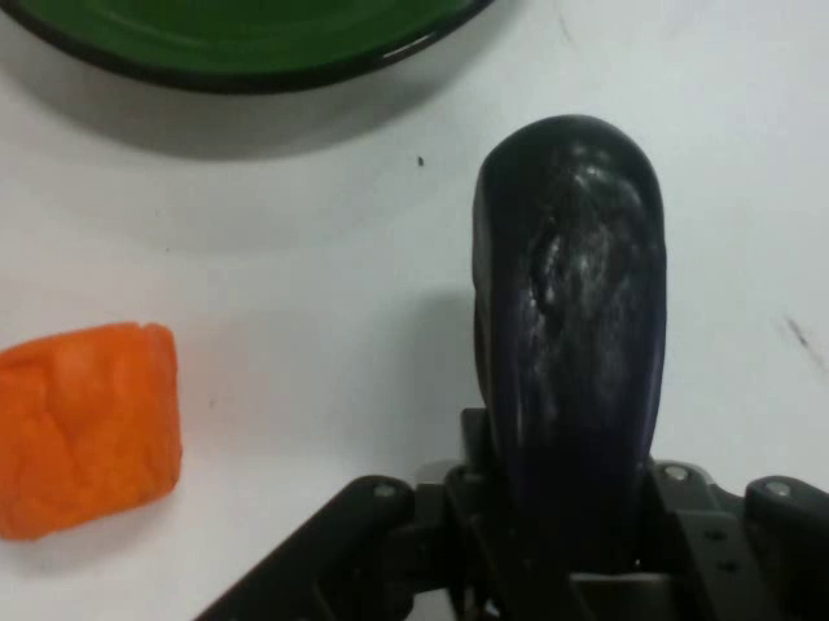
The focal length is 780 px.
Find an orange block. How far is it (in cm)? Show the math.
Position in the image: (84, 428)
Opposite edges: (90, 327), (90, 519)
Size in pixels = 519 − 327 = 192 px
True size ≈ 4.9 cm
Depth = focal length × true size ÷ size in pixels = 780 × 4.9 ÷ 192 = 19.9 cm
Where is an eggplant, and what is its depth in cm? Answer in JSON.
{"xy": [570, 337], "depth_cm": 13.1}
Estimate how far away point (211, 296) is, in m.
0.236
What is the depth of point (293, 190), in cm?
23.8
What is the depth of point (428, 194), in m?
0.236
